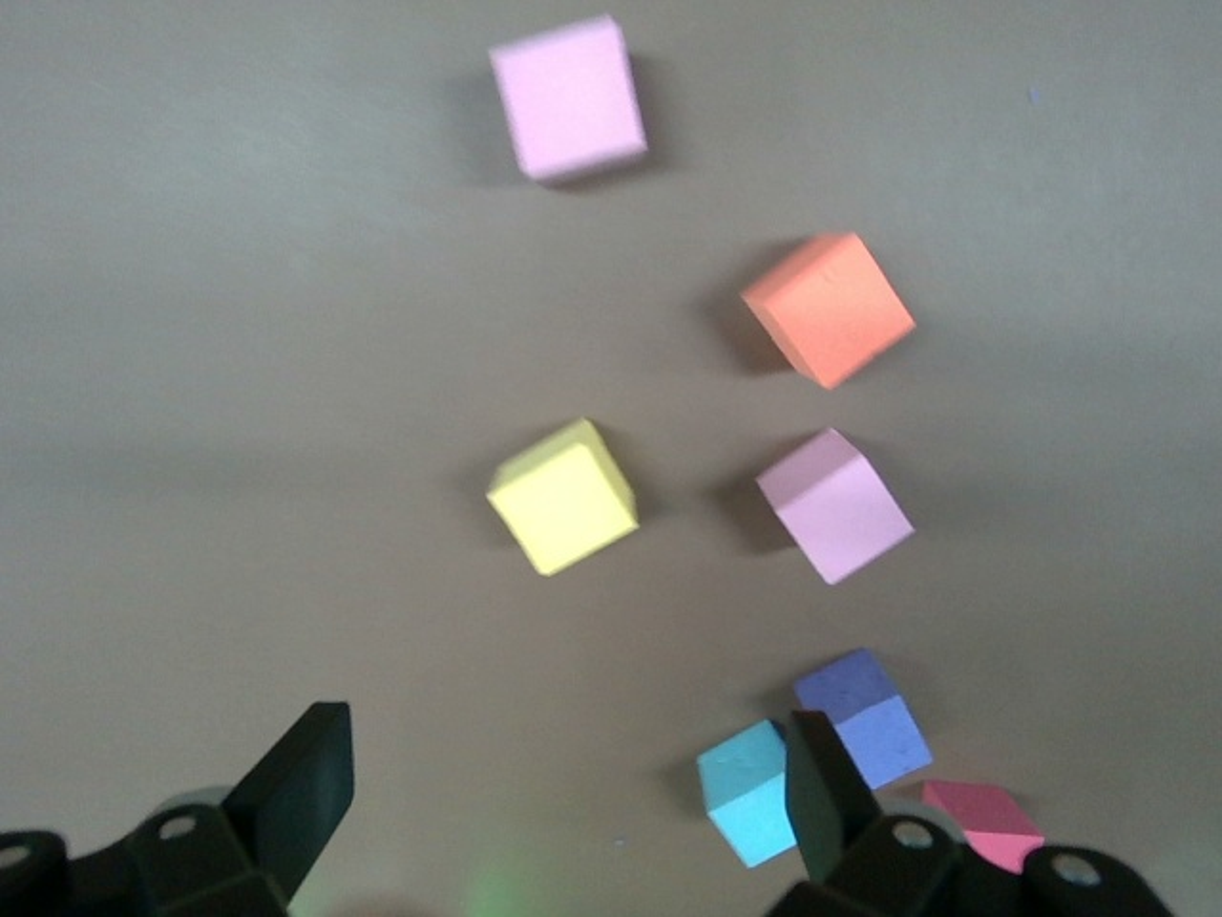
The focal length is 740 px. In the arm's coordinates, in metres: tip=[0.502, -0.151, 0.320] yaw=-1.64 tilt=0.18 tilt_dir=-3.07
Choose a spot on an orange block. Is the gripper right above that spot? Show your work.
Orange block: pixel (829, 306)
Going straight down, the gripper lands at: (586, 452)
Error right in the image ≈ 0.133 m
Error up in the image ≈ 0.079 m
Image right, in the arm's axes = (cos(yaw), sin(yaw)) = (cos(-1.64), sin(-1.64)) = (-0.069, -0.998)
Image up, in the arm's axes = (-sin(yaw), cos(yaw)) = (0.998, -0.069)
Move = error right × image right + error up × image up = 0.133 × (-0.069, -0.998) + 0.079 × (0.998, -0.069) = (0.070, -0.138) m
Goal = tip + move = (0.502, -0.151) + (0.070, -0.138) = (0.572, -0.289) m
Length of the move = √(0.070² + (-0.138)²) = 0.155 m
Lined up (within 0.02 m)? 0.155 ≥ 0.02, so no
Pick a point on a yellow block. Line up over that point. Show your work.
Yellow block: pixel (562, 495)
Going straight down, the gripper lands at: (586, 452)
Error right in the image ≈ -0.014 m
Error up in the image ≈ -0.025 m
Image right, in the arm's axes = (cos(yaw), sin(yaw)) = (cos(-1.64), sin(-1.64)) = (-0.069, -0.998)
Image up, in the arm's axes = (-sin(yaw), cos(yaw)) = (0.998, -0.069)
Move = error right × image right + error up × image up = -0.014 × (-0.069, -0.998) + (-0.025) × (0.998, -0.069) = (-0.024, 0.016) m
Goal = tip + move = (0.502, -0.151) + (-0.024, 0.016) = (0.478, -0.135) m
Length of the move = √((-0.024)² + 0.016²) = 0.029 m
Already lined up (within 0.02 m)? 0.029 ≥ 0.02, so no
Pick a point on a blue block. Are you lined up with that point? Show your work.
Blue block: pixel (745, 768)
Going straight down, the gripper lands at: (586, 452)
Error right in the image ≈ 0.104 m
Error up in the image ≈ -0.238 m
Image right, in the arm's axes = (cos(yaw), sin(yaw)) = (cos(-1.64), sin(-1.64)) = (-0.069, -0.998)
Image up, in the arm's axes = (-sin(yaw), cos(yaw)) = (0.998, -0.069)
Move = error right × image right + error up × image up = 0.104 × (-0.069, -0.998) + (-0.238) × (0.998, -0.069) = (-0.245, -0.087) m
Goal = tip + move = (0.502, -0.151) + (-0.245, -0.087) = (0.257, -0.238) m
Length of the move = √((-0.245)² + (-0.087)²) = 0.260 m
Lined up (within 0.02 m)? 0.260 ≥ 0.02, so no
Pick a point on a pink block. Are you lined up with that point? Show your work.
Pink block: pixel (562, 77)
Going straight down, the gripper lands at: (586, 452)
Error right in the image ≈ -0.006 m
Error up in the image ≈ 0.193 m
Image right, in the arm's axes = (cos(yaw), sin(yaw)) = (cos(-1.64), sin(-1.64)) = (-0.069, -0.998)
Image up, in the arm's axes = (-sin(yaw), cos(yaw)) = (0.998, -0.069)
Move = error right × image right + error up × image up = -0.006 × (-0.069, -0.998) + 0.193 × (0.998, -0.069) = (0.193, -0.007) m
Goal = tip + move = (0.502, -0.151) + (0.193, -0.007) = (0.695, -0.158) m
Length of the move = √(0.193² + (-0.007)²) = 0.193 m
Lined up (within 0.02 m)? 0.193 ≥ 0.02, so no
